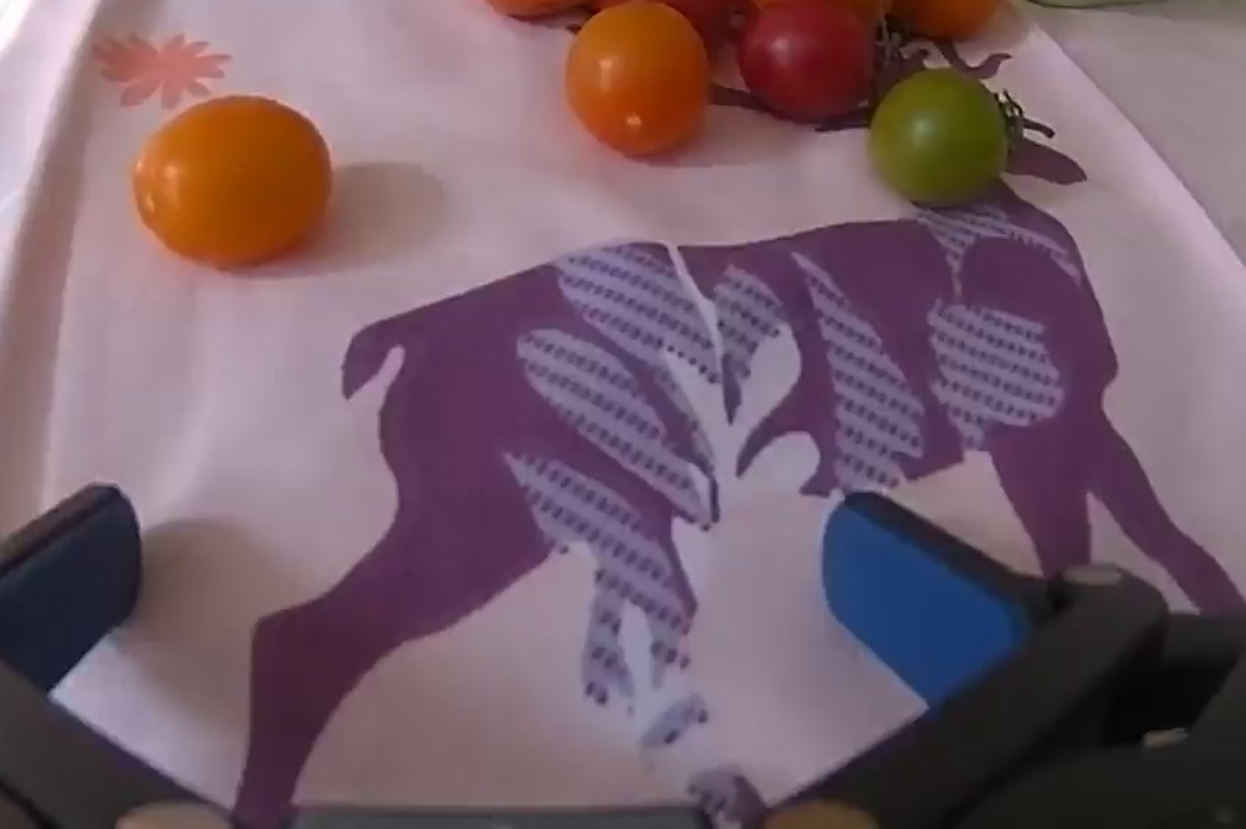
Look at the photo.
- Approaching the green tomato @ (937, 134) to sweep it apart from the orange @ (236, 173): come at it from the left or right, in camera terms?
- left
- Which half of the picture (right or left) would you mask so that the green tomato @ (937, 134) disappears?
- right
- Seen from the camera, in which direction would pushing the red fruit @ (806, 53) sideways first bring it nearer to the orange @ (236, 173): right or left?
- left
